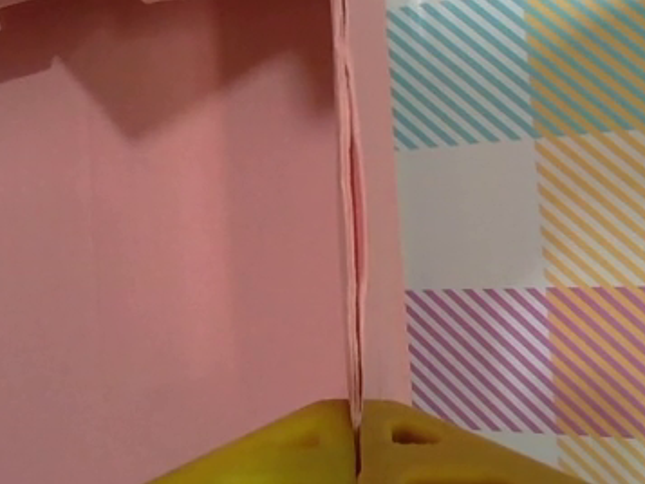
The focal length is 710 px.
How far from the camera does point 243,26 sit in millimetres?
150

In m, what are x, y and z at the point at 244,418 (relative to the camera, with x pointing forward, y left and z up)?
(0.155, 0.016, -0.037)

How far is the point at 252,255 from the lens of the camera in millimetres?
152

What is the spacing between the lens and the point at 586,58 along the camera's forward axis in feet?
1.256

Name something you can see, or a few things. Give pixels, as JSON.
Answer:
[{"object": "upright pink wall", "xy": [351, 156]}]

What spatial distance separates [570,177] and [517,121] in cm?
4.4

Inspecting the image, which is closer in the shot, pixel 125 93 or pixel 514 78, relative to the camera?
pixel 125 93

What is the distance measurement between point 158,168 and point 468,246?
299mm

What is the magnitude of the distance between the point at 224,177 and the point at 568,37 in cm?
30.0

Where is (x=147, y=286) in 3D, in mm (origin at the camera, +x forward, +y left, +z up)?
(155, 37, -9)

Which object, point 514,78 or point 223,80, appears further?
point 514,78

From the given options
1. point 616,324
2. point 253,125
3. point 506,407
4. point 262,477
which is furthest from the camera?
point 506,407

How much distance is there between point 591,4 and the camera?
37.7 centimetres

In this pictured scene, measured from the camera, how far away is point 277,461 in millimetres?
77

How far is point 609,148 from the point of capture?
38.6 cm

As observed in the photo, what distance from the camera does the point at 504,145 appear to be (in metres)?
0.408

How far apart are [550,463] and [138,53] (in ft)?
1.204

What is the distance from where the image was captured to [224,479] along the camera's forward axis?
2.93 inches
